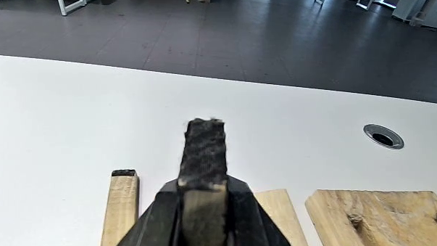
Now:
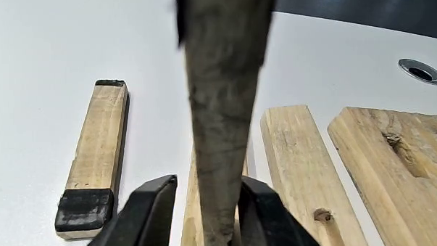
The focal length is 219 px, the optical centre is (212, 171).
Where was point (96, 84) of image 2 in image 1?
[112, 175]
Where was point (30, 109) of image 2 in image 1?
[54, 200]
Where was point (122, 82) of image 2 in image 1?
[133, 171]
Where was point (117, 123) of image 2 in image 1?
[132, 214]
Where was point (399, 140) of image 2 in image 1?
[361, 220]
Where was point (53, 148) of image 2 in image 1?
[76, 239]
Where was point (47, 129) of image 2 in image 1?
[70, 219]
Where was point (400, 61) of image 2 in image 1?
[365, 127]
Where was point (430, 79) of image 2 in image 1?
[391, 144]
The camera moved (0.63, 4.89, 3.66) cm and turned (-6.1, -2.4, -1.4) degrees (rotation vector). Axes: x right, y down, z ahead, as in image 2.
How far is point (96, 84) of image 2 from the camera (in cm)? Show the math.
Match in image 1: (112, 175)
Lens distortion: small
Corrected for the turn = (112, 175) rotated by (6.1, 2.4, 1.4) degrees = (123, 149)
Parallax in y = 149 - 84 = 65 px
Pixels from centre = 149 - 171 = -22 px
Depth = (focal length * move down - pixels from centre * move ahead) / parallax = (219 * 4.89 - (-22) * 3.66) / 65 = (1070.91 - (-80.52)) / 65 = 1151.43 / 65 = 17.7 cm
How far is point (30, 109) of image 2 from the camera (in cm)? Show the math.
Match in image 1: (54, 200)
Lens distortion: small
Corrected for the turn = (54, 200) rotated by (6.1, 2.4, 1.4) degrees = (68, 172)
Parallax in y = 172 - 109 = 63 px
Pixels from centre = 172 - 171 = 1 px
Depth = (focal length * move down - pixels from centre * move ahead) / parallax = (219 * 4.89 - 1 * 3.66) / 63 = (1070.91 - 3.66) / 63 = 1067.25 / 63 = 16.9 cm
